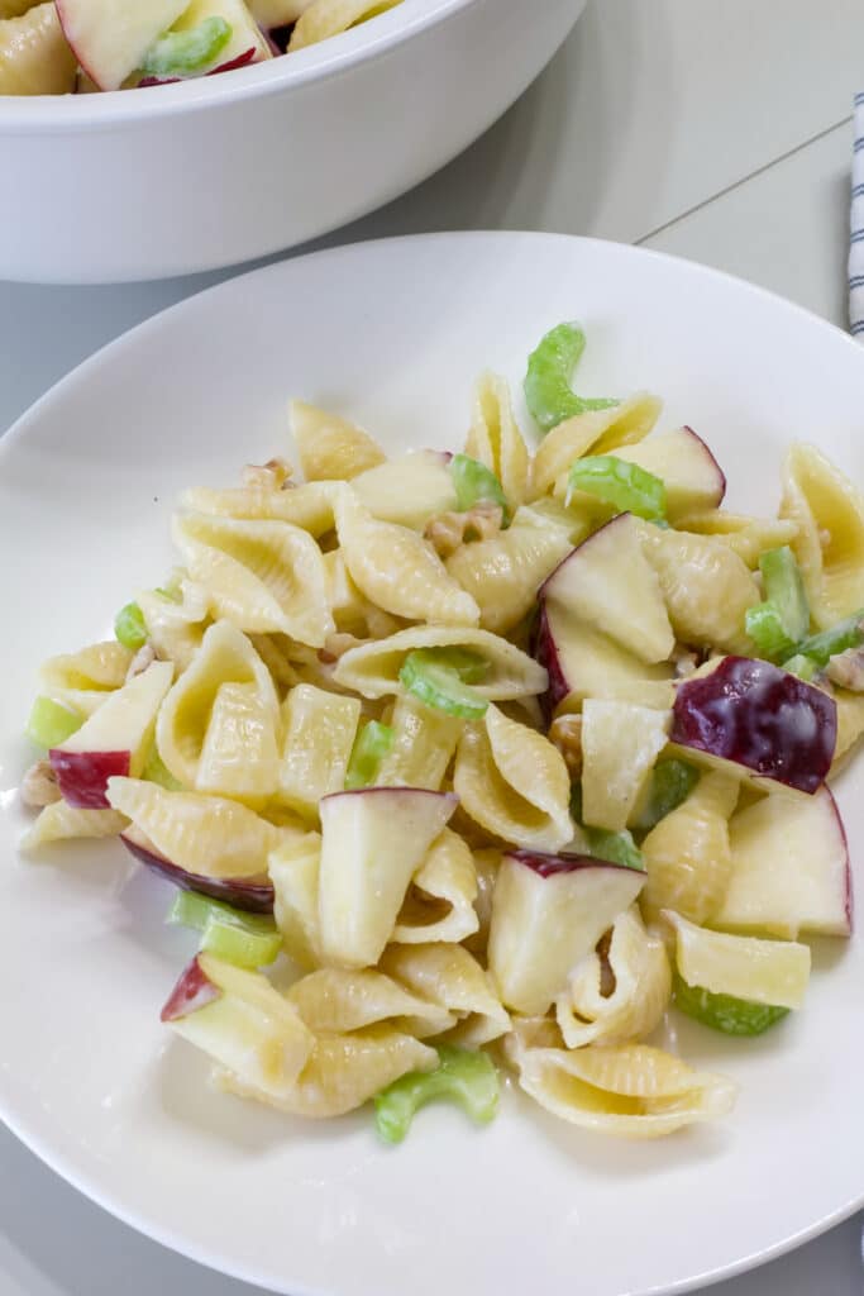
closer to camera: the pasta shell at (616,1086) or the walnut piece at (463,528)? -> The pasta shell
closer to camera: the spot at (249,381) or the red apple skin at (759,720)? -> The red apple skin at (759,720)
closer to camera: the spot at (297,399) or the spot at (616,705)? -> The spot at (616,705)
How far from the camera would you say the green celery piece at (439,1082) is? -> Approx. 0.324 m
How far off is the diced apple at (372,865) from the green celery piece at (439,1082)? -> Approx. 0.034 m
